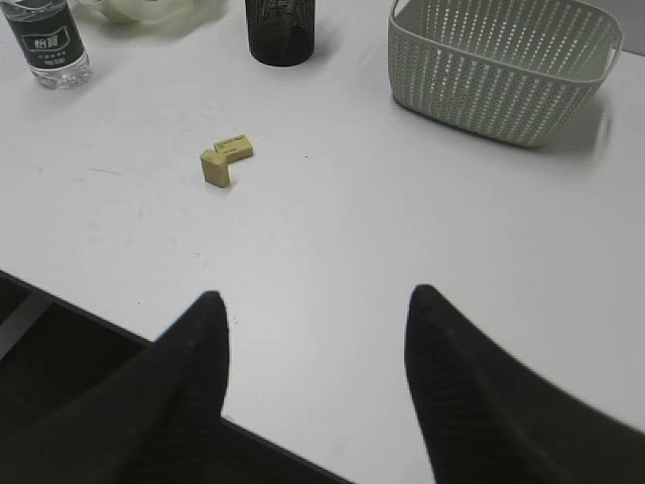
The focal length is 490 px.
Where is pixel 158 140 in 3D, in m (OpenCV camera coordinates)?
(-0.162, -0.081, 0.487)

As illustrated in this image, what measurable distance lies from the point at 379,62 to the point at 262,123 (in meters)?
0.168

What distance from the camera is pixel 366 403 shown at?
0.335 metres

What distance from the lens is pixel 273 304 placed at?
380mm

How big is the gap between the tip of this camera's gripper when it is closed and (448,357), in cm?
3.8

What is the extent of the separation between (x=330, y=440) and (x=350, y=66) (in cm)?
40.7

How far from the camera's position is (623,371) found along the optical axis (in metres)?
0.351

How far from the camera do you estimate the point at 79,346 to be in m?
1.105

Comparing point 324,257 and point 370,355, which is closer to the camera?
point 370,355

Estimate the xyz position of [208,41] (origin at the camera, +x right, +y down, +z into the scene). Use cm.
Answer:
(-13.8, -21.6, 59.2)

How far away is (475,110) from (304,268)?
0.228 metres

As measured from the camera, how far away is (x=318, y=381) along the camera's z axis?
34.3cm

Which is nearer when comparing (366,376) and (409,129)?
(366,376)

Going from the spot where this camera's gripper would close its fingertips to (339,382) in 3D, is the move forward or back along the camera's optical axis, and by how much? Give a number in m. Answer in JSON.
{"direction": "forward", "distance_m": 0.222}

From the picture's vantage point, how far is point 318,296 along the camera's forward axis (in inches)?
15.12

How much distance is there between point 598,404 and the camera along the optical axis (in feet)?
1.105

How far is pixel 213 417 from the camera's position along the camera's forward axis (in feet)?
0.347

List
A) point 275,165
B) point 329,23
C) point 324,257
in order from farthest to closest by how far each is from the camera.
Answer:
point 329,23 > point 275,165 > point 324,257

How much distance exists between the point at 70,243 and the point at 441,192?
0.324m

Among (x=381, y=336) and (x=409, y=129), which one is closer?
(x=381, y=336)

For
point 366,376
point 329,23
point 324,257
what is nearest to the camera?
point 366,376

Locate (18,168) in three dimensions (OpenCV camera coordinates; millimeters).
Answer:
(-283, -51, 461)

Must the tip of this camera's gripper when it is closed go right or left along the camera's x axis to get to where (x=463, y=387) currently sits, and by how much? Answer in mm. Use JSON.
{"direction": "right", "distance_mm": 25}

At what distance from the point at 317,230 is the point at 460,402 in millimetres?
341

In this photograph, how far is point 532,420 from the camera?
2.68 inches

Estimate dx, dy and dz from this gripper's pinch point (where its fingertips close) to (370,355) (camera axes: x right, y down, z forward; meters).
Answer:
(0.034, 0.069, 0.234)
